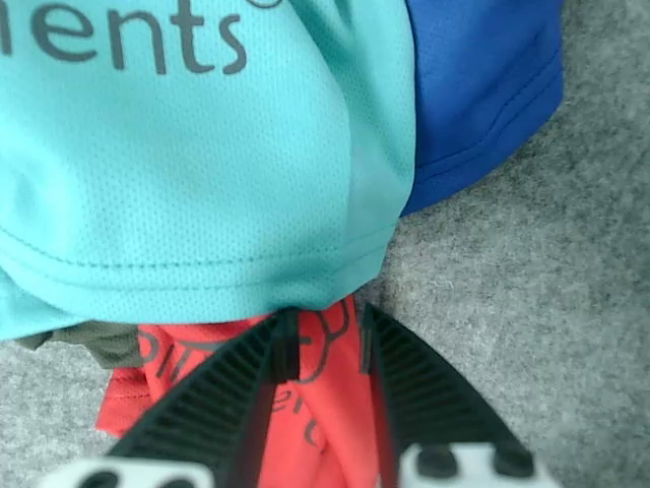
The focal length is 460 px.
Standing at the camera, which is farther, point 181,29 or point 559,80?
point 559,80

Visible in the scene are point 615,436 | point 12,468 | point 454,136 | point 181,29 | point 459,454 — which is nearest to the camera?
point 459,454

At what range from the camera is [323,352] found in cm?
13.6

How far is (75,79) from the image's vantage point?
9.2 centimetres

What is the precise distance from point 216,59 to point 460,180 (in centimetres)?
9.7

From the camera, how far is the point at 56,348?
8.25 inches

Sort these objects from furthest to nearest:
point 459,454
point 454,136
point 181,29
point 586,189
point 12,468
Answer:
1. point 12,468
2. point 586,189
3. point 454,136
4. point 181,29
5. point 459,454

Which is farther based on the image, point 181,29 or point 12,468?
point 12,468

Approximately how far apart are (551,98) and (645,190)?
51mm

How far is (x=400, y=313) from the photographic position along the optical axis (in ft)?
0.618

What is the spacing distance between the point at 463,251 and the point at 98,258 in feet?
0.430

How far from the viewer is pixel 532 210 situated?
0.174 metres

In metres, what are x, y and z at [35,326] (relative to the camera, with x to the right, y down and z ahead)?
(-0.076, 0.021, 0.120)

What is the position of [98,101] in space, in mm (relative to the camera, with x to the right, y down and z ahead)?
(-46, -29, 93)

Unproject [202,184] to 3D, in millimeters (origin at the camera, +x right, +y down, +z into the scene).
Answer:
(-27, -14, 103)

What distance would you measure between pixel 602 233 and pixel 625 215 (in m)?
0.010

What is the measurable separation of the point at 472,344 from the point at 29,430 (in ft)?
0.686

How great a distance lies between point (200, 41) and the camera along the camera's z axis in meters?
0.103

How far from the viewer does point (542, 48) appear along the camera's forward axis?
0.147 meters

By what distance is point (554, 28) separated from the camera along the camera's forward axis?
14.5cm

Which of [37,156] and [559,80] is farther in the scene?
[559,80]

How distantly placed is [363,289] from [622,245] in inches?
3.93

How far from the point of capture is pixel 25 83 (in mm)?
88
